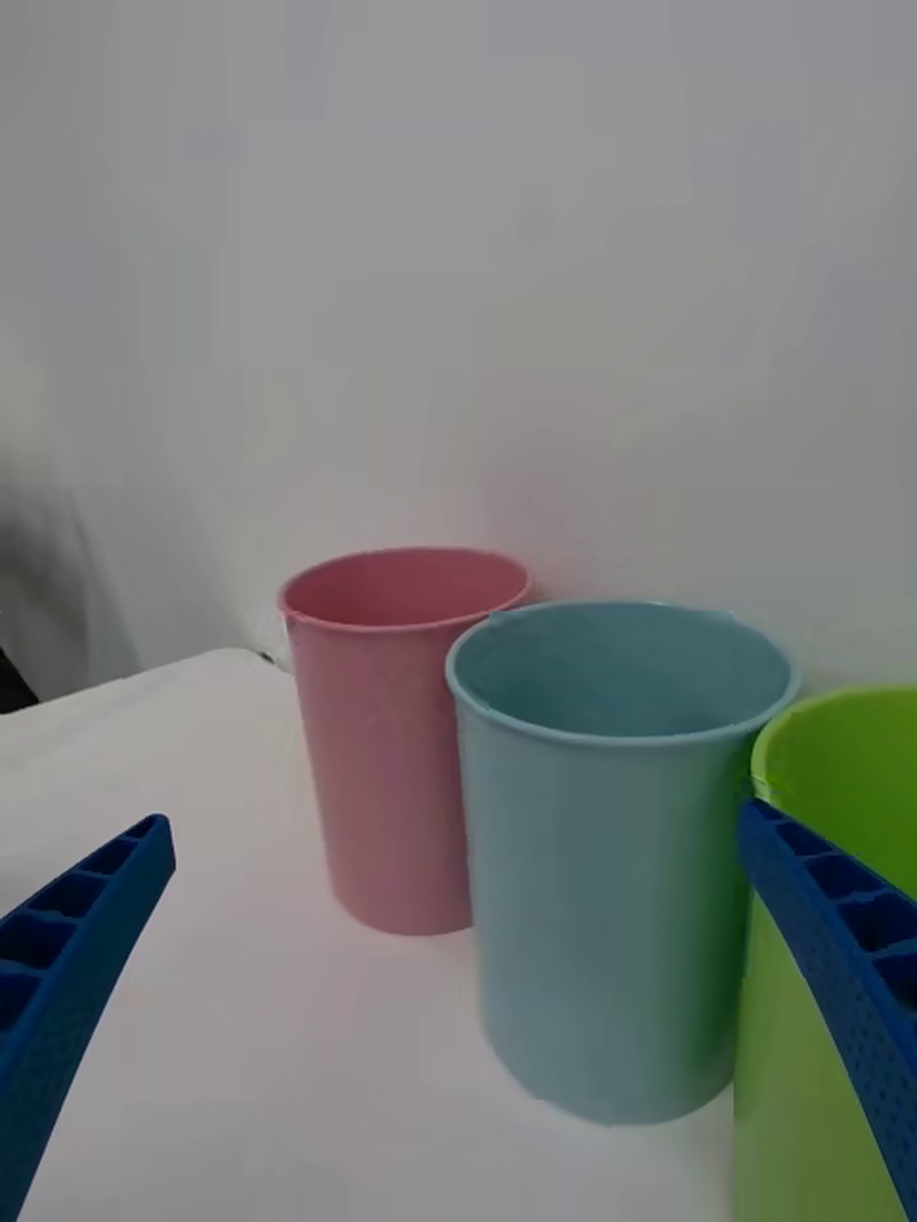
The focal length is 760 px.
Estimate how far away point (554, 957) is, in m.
0.344
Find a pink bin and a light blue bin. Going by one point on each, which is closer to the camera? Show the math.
Pink bin: at (392, 747), depth ≈ 44.2 cm
Light blue bin: at (614, 841), depth ≈ 30.6 cm
Compare the depths: 30.6 < 44.2
Closer: light blue bin
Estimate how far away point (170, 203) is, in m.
0.811
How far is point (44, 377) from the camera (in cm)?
140.6
